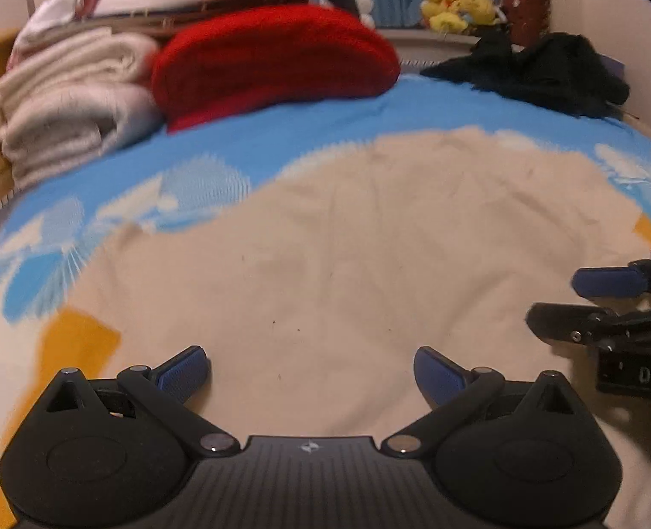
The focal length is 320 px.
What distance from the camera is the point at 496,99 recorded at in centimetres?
66.2

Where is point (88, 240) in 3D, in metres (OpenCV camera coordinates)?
(-0.323, -0.034, 0.346)

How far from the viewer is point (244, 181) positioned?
40.1 cm

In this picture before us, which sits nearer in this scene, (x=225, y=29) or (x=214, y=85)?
(x=225, y=29)

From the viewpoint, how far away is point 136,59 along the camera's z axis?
0.540 m

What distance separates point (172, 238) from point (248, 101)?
1.739ft

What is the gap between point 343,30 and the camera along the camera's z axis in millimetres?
551

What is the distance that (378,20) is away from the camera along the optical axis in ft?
4.689

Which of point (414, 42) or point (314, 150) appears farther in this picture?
point (414, 42)

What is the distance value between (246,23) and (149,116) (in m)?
0.315

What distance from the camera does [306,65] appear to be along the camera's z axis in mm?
602

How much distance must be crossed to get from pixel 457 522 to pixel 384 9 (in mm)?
2052

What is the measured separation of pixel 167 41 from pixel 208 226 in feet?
2.315

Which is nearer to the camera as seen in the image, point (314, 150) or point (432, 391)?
point (432, 391)

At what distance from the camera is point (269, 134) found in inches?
20.79

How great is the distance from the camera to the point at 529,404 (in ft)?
0.225

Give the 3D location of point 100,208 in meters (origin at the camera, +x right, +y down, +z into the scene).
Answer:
(-0.362, -0.092, 0.413)
